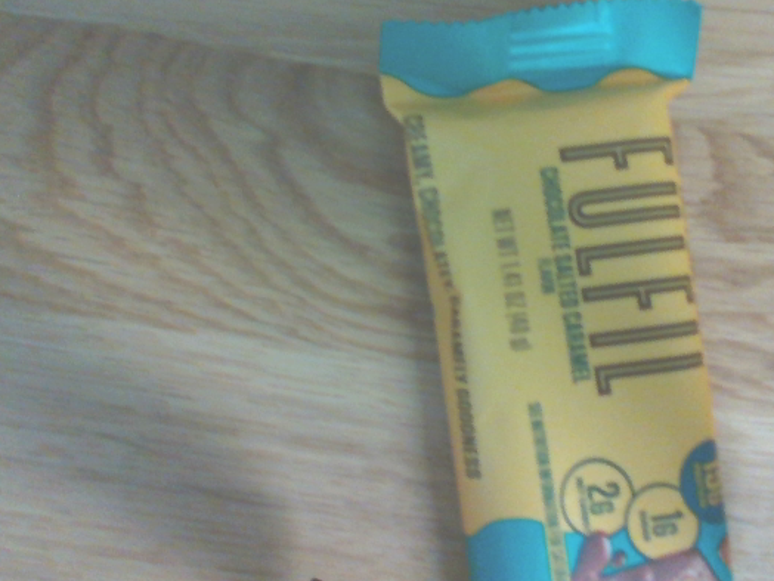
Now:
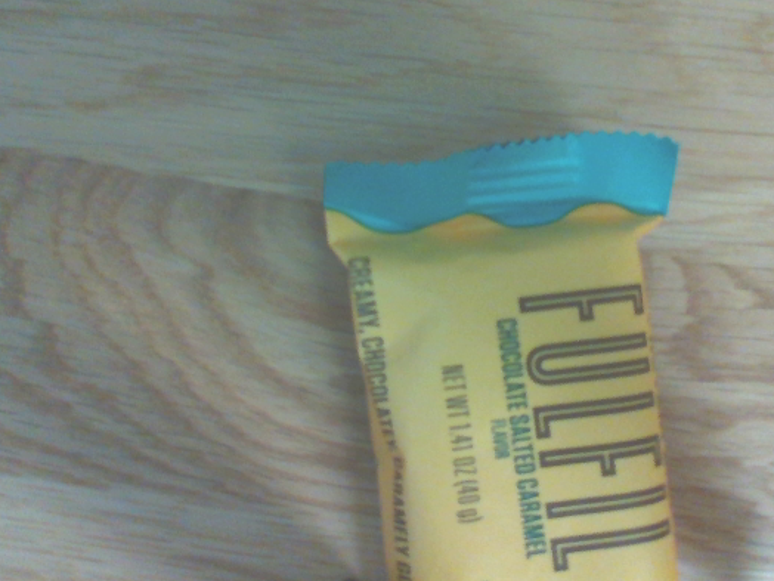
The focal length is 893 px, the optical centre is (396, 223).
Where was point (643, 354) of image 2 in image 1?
[673, 201]
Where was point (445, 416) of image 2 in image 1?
[496, 255]
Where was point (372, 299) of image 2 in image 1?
[427, 152]
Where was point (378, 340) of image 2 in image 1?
[433, 191]
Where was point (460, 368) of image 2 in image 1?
[508, 212]
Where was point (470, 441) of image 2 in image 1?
[519, 278]
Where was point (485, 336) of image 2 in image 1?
[532, 185]
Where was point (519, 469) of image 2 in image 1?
[564, 303]
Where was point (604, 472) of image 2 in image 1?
[641, 306]
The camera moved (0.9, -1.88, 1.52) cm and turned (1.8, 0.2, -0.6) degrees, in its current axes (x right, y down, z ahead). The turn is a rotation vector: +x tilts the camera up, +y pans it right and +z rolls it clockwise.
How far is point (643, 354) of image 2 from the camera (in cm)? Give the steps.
Same point in image 1: (673, 201)
Lens distortion: small
Without the rotation = (673, 201) rotated by (-1.8, -0.2, 0.6) degrees = (670, 232)
Disparity in y = 232 - 354 = -122 px
Pixels from centre = 232 - 223 = 9 px
Depth = (focal length * move down - pixels from centre * move ahead) / disparity = (893 * (-1.88) - 9 * 1.52) / (-122) = (-1678.84 - 13.68) / (-122) = -1692.52 / (-122) = 13.9 cm
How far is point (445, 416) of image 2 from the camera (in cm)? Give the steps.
Same point in image 1: (496, 255)
Lens distortion: small
Without the rotation = (496, 255) rotated by (-1.8, -0.2, 0.6) degrees = (493, 284)
Disparity in y = 284 - 416 = -132 px
Pixels from centre = 284 - 223 = 61 px
Depth = (focal length * move down - pixels from centre * move ahead) / disparity = (893 * (-1.88) - 61 * 1.52) / (-132) = (-1678.84 - 92.72) / (-132) = -1771.56 / (-132) = 13.4 cm
